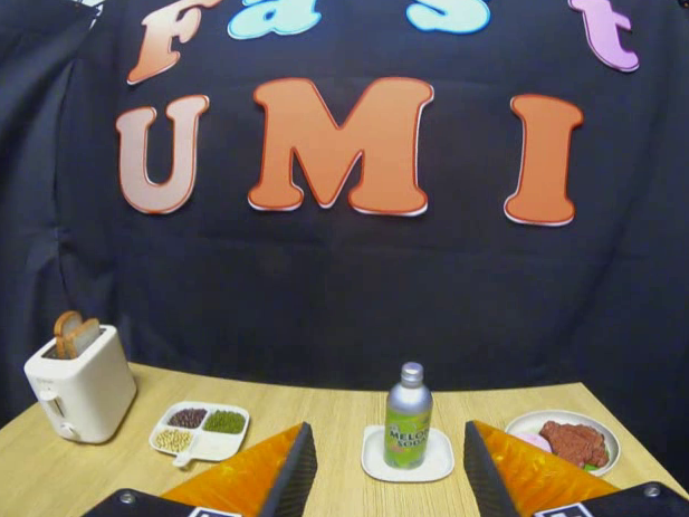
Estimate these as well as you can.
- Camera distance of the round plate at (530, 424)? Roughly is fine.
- about 0.50 m
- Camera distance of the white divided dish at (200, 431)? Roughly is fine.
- about 0.51 m
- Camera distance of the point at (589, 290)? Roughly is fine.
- about 0.68 m
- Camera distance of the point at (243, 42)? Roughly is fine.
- about 0.65 m
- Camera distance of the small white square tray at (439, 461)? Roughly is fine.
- about 0.45 m
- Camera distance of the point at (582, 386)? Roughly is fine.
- about 0.62 m
